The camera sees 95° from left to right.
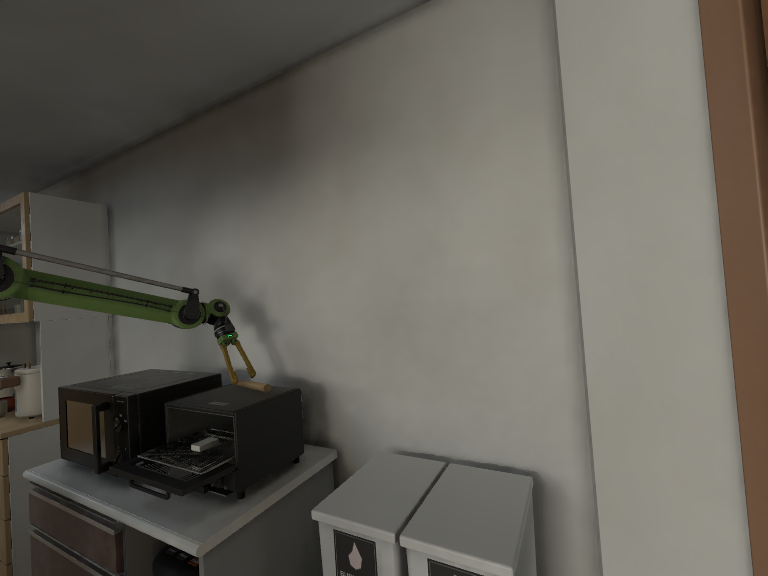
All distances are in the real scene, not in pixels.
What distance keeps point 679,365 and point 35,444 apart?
2396 millimetres

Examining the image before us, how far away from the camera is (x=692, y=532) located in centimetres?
29.9

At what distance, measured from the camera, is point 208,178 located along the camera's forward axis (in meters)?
1.561

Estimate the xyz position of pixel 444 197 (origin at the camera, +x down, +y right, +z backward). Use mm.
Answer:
(-269, 180, -1046)

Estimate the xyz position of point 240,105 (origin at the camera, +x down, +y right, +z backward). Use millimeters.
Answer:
(-757, -596, -1460)

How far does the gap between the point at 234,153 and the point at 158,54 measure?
15.28 inches

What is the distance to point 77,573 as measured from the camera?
1.045 meters

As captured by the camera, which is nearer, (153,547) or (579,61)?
(579,61)

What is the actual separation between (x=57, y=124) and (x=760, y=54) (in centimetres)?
228.3

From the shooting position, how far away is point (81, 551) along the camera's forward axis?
3.385ft

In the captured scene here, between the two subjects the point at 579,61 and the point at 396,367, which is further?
the point at 396,367

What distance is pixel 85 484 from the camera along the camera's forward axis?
1.083 metres

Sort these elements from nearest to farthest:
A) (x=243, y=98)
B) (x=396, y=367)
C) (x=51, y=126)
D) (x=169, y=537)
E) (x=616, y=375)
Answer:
(x=616, y=375)
(x=169, y=537)
(x=396, y=367)
(x=243, y=98)
(x=51, y=126)

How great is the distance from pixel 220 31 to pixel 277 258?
755 mm

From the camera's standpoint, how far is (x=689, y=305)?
0.290 meters

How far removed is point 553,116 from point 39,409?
8.344 feet

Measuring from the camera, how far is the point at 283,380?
1356 mm

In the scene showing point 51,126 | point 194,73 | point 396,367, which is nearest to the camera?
point 396,367

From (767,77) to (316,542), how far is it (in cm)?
138.4

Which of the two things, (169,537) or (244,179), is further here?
(244,179)

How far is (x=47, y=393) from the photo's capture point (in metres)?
1.687

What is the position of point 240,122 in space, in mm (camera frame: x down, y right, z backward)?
(-687, -596, -1461)

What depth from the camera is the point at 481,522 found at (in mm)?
725
